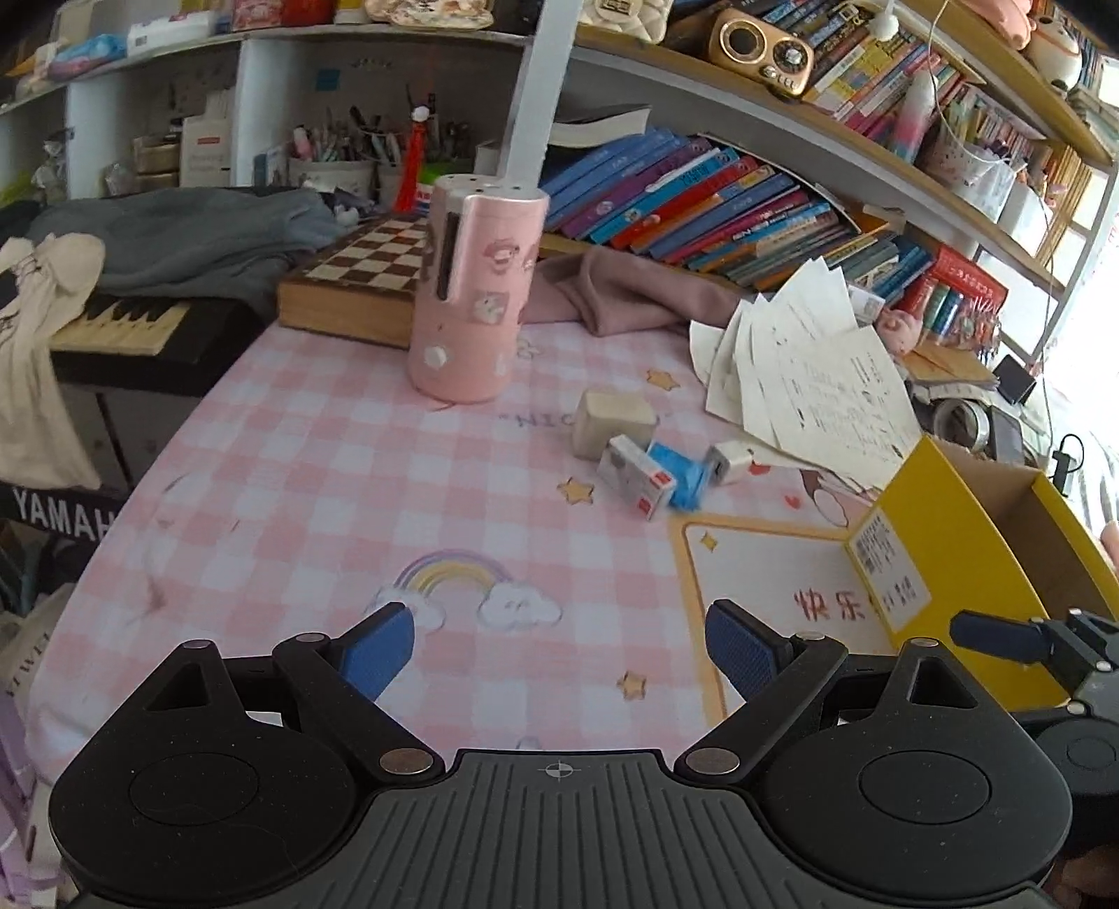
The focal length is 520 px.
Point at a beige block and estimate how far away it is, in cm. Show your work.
Position in the image: (614, 421)
Edges: (571, 425), (657, 425)
Size in pixels = 657 - 571 = 86 px
True size ≈ 6.1 cm
Distance = focal length × true size / size in pixels = 520 × 6.1 / 86 = 36.9 cm
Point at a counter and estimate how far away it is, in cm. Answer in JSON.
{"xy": [294, 448], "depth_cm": 32.2}
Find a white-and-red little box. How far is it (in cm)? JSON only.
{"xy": [637, 476], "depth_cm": 34.7}
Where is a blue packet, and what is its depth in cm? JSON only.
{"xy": [677, 476], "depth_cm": 36.2}
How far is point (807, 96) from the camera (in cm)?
50.2
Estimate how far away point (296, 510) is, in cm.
28.6
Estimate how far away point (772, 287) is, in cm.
70.1
